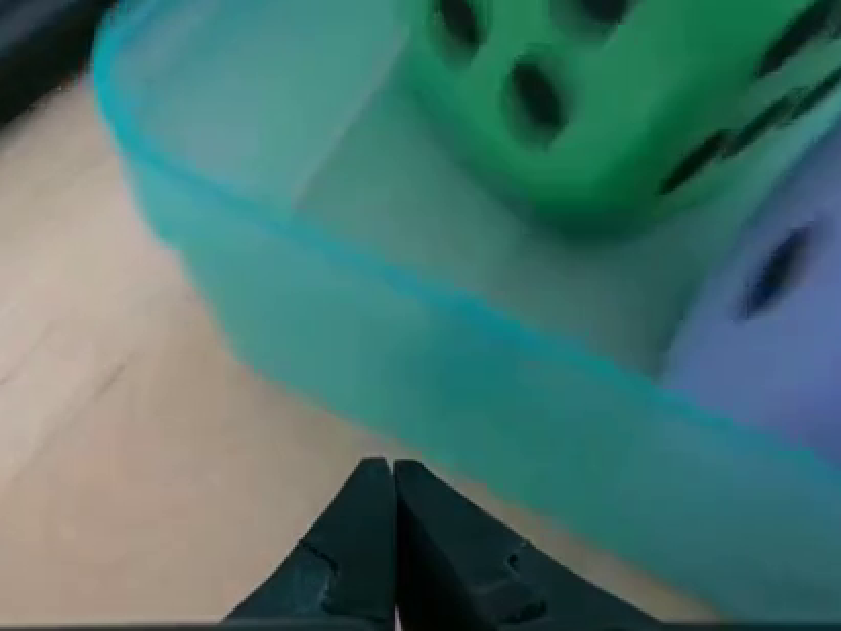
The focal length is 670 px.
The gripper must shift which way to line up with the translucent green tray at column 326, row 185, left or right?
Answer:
Left
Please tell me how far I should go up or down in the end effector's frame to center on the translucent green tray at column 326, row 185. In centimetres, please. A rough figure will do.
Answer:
Up by 4 centimetres
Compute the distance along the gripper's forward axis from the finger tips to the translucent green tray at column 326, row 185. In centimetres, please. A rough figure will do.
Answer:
Around 6 centimetres
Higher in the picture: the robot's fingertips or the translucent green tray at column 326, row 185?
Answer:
The translucent green tray at column 326, row 185
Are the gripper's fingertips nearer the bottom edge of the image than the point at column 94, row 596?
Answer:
No
